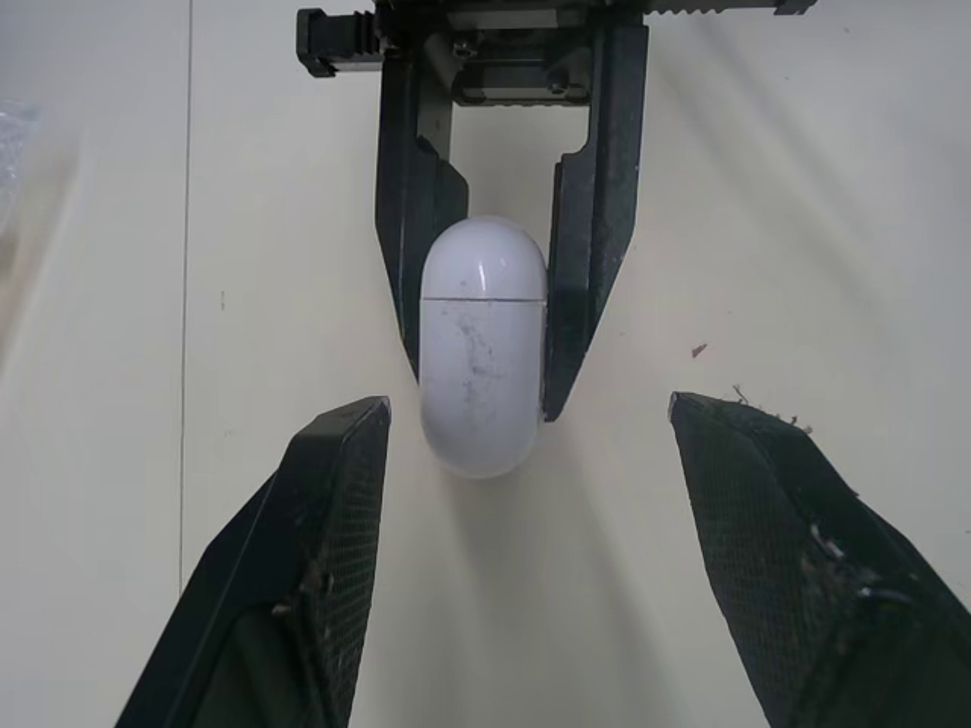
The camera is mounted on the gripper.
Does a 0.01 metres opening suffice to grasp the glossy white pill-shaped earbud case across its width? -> nope
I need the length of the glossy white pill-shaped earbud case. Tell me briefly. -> 0.045 metres end to end.
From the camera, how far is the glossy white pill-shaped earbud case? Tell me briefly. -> Maybe 0.097 metres.
